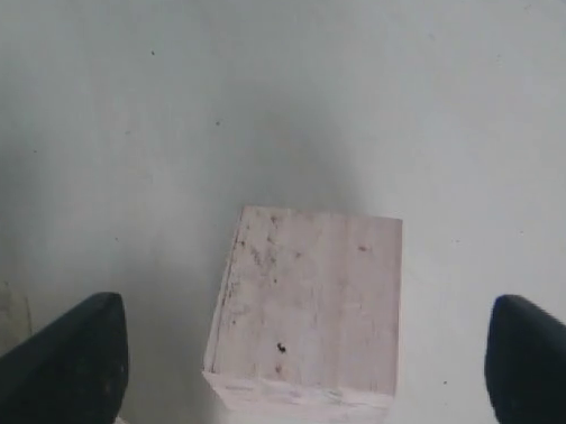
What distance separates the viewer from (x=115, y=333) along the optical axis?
0.115 m

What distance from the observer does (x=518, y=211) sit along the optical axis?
272 mm

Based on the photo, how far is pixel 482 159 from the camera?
0.288m

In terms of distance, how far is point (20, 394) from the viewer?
82mm

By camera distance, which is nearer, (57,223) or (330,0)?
(57,223)

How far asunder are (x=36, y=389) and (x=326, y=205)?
0.203 metres

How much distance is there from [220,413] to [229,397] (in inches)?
1.04

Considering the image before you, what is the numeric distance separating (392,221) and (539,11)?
0.231 meters

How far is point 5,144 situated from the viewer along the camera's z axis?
1.008 ft

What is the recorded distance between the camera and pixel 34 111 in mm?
318

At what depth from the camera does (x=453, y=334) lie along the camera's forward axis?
0.797 feet

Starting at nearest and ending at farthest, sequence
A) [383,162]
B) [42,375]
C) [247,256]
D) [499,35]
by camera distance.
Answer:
[42,375], [247,256], [383,162], [499,35]

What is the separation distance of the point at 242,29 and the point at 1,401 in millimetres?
300

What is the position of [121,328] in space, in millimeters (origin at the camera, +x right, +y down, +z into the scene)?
(-33, 24, 119)

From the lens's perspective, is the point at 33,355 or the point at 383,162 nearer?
the point at 33,355

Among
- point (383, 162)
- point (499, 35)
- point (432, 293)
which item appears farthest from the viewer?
point (499, 35)

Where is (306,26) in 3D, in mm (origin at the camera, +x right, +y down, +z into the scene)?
(14, -117, 343)

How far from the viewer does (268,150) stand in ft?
0.973

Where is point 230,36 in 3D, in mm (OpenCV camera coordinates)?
(-32, -109, 341)

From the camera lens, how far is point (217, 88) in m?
0.320

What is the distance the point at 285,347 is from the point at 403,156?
0.484 ft

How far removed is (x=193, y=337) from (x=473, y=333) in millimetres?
122

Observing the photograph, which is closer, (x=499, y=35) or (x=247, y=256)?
(x=247, y=256)
